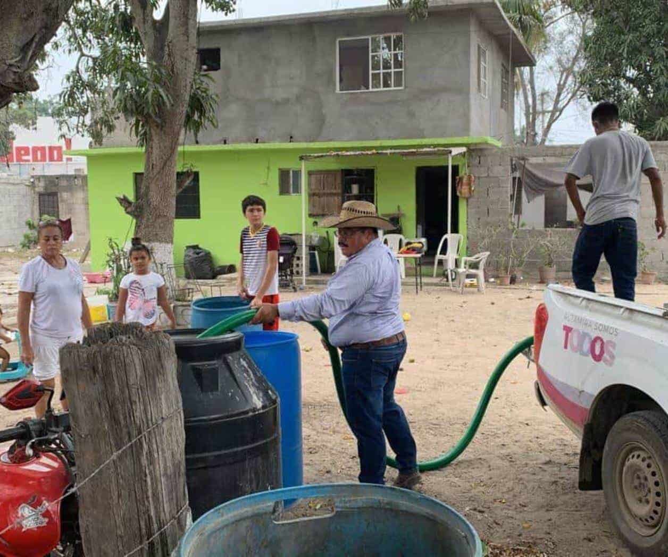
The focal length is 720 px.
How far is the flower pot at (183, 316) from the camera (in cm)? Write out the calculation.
Edge pixels: (182, 301), (182, 328)
Real span ≈ 34.1 cm
Apparent span = 328 - 301 = 27 px
Distance = focal length × real span / apparent span = 720 × 34.1 / 27 = 909.3 cm
